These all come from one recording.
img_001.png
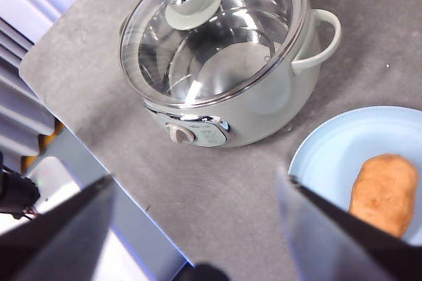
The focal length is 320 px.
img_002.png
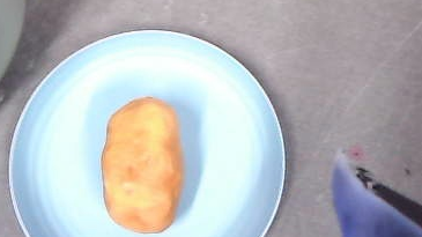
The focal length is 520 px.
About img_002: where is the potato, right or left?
left
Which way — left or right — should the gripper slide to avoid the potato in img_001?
left
